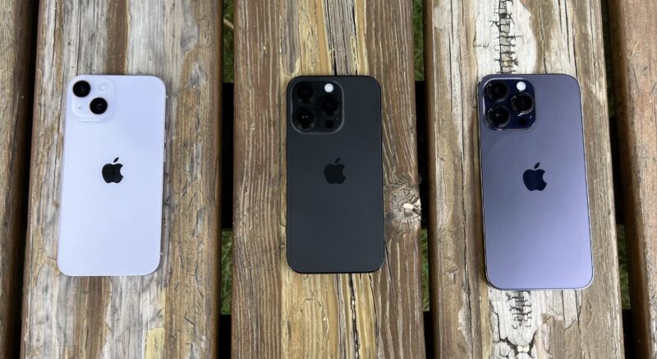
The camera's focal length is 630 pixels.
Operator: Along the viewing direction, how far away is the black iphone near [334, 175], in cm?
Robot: 46.7 centimetres
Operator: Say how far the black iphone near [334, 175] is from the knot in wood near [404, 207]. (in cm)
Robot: 5.8 centimetres
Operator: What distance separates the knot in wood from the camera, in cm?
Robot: 46.9 centimetres
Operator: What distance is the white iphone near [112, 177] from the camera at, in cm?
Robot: 46.7 centimetres
